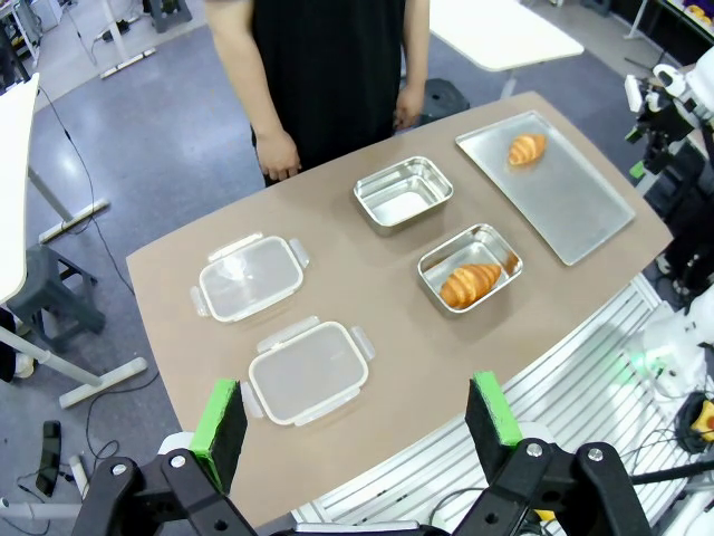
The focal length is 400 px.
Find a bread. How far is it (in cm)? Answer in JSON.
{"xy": [472, 281], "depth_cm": 70.9}
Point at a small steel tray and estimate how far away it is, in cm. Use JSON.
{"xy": [480, 245], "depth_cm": 78.9}
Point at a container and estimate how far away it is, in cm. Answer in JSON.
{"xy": [407, 190], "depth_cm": 86.4}
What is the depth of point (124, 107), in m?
2.31
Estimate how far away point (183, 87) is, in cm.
239.8
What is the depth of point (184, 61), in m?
2.56
